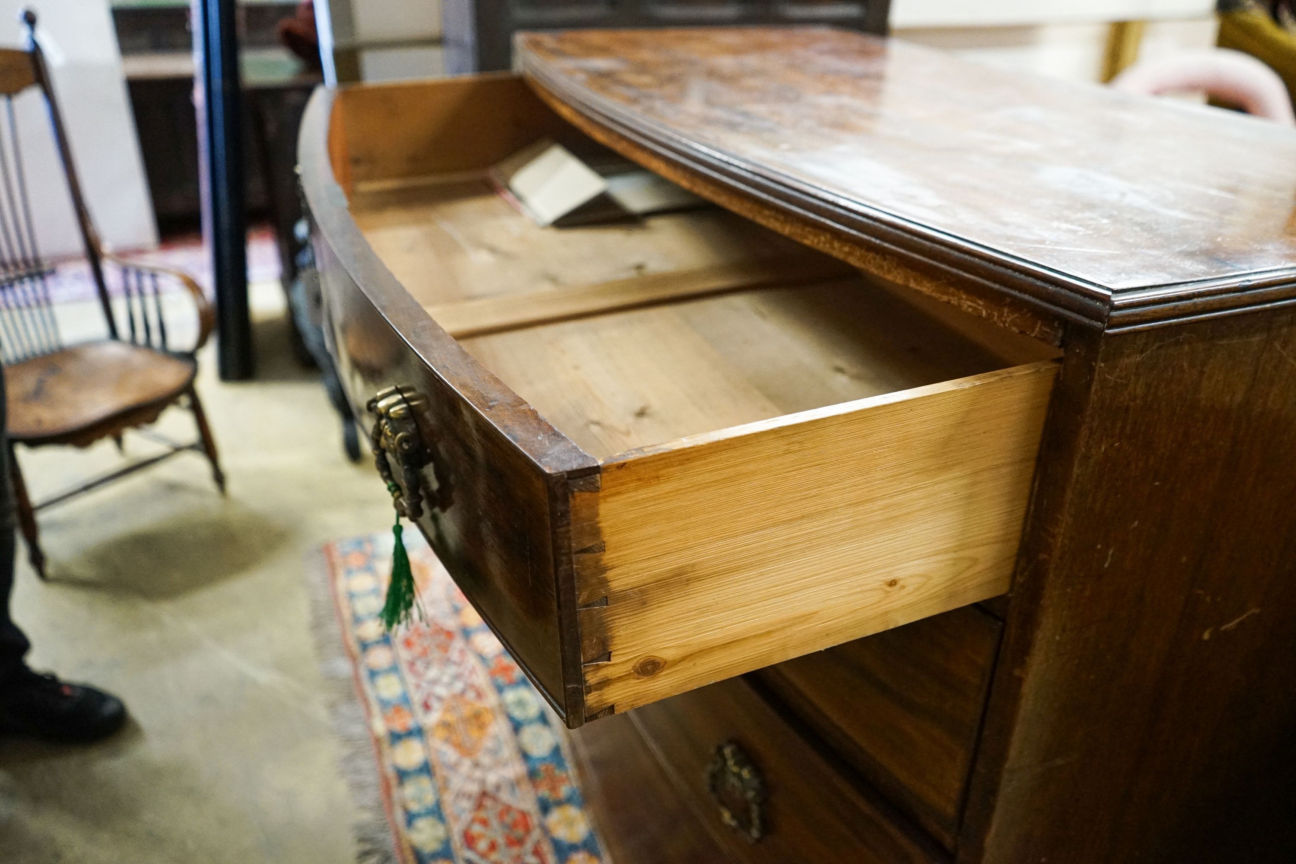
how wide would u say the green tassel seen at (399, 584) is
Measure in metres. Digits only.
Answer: 0.020
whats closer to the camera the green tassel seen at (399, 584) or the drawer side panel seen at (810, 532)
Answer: drawer side panel
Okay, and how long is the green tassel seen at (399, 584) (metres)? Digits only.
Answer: 0.088
